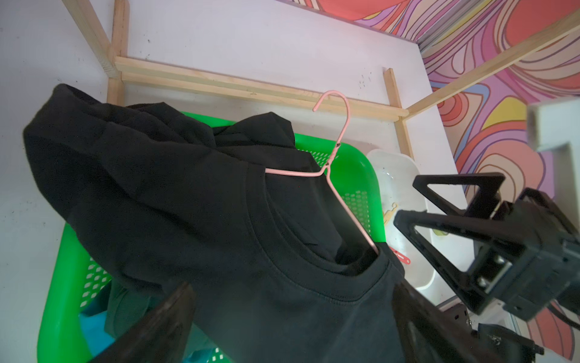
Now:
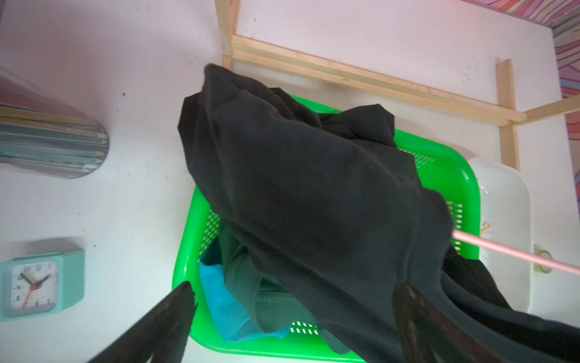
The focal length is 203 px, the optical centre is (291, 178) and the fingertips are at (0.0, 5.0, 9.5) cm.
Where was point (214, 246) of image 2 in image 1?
[105, 292]
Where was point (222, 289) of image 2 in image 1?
[105, 337]
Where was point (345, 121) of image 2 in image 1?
[241, 130]
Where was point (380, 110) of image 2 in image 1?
[274, 117]
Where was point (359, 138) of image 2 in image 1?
[257, 144]
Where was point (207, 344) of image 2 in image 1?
out of view
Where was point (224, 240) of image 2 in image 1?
[114, 283]
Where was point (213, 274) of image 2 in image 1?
[100, 324]
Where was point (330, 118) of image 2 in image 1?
[225, 130]
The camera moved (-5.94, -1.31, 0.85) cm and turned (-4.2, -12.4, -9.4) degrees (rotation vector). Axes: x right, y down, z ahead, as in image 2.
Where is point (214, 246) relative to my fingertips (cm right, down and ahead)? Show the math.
Match in image 1: (105, 292)
Lens distortion: small
Without the rotation = (105, 292) rotated by (4.2, 12.4, 9.4) degrees = (166, 235)
Shift in x = 166 - 214 = -48 px
Pixels from centre = 166 - 291 = -125 px
Depth = (focal length * move right - pixels from centre * move ahead) / shift = (203 * (-5.94) - (-125) * 0.85) / (-48) = (-1205.82 - (-106.25)) / (-48) = -1099.57 / (-48) = 22.9 cm
Right of the camera ~ -8.7 cm
Down from the camera ~ 7.1 cm
Offset = (right, down, depth) - fingertips = (-8.7, 7.1, 22.9) - (0.0, 5.0, 9.5) = (-8.7, 2.1, 13.4) cm
Between the fingers? no
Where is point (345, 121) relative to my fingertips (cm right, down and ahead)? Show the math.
Match in image 1: (241, 130)
Lens distortion: small
Without the rotation = (241, 130) rotated by (4.2, 12.4, 9.4) degrees = (295, 111)
Shift in x = 295 - 345 = -50 px
Pixels from centre = 295 - 291 = 4 px
Depth = (focal length * move right - pixels from centre * move ahead) / shift = (203 * (-5.94) - 4 * 0.85) / (-50) = (-1205.82 - 3.4) / (-50) = -1209.22 / (-50) = 24.2 cm
Right of the camera ~ 6.4 cm
Down from the camera ~ -6.4 cm
Offset = (right, down, depth) - fingertips = (6.4, -6.4, 24.2) - (0.0, 5.0, 9.5) = (6.4, -11.4, 14.7) cm
Between the fingers? no
